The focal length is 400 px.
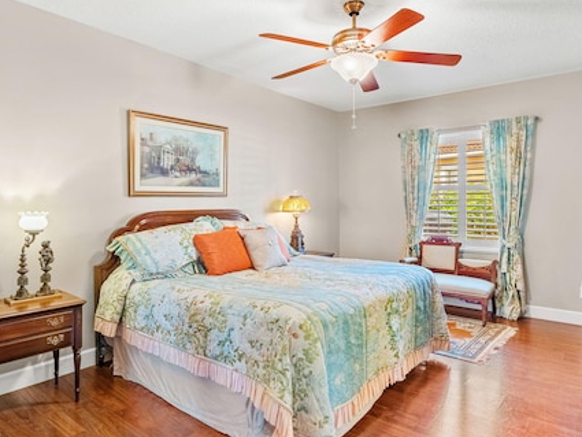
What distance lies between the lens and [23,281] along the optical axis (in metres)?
2.70

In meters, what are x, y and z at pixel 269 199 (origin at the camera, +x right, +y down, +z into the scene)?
(-0.27, -0.24, 4.91)

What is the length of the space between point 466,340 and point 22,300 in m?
3.65

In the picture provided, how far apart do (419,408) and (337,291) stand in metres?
0.93

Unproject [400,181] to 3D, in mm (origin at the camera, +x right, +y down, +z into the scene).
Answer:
(1524, -517, 5450)

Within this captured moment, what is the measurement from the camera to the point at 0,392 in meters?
2.79

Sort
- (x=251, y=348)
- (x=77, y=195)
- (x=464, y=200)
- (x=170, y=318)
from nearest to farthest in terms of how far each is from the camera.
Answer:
(x=251, y=348), (x=170, y=318), (x=77, y=195), (x=464, y=200)

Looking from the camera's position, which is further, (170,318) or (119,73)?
(119,73)

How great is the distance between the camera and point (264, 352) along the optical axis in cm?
205

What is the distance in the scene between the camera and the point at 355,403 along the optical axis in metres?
2.25

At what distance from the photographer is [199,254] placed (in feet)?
10.8

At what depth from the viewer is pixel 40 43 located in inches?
115

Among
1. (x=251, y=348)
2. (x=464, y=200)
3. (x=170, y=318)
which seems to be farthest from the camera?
(x=464, y=200)

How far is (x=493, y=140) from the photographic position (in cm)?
460

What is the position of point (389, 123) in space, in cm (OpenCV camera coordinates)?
(139, -134, 552)

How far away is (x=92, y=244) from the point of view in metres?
3.26

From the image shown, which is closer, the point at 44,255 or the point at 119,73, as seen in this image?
the point at 44,255

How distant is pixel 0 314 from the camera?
2.39 meters

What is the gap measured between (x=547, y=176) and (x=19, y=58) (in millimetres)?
5056

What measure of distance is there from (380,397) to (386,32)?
2368 mm

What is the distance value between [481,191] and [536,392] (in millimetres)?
2653

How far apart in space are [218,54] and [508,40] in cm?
259

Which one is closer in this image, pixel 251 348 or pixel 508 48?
pixel 251 348
